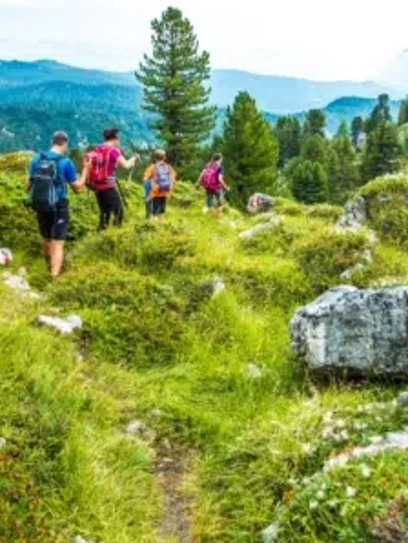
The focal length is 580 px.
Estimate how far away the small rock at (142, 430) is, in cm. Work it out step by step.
Endpoints: (125, 425), (156, 435)
Real size ≈ 37.4 cm
Size in pixels = √((156 - 125)² + (435 - 425)²) = 33 px
Depth = focal length · real size / size in pixels = 580 · 37.4 / 33 = 657.3 cm
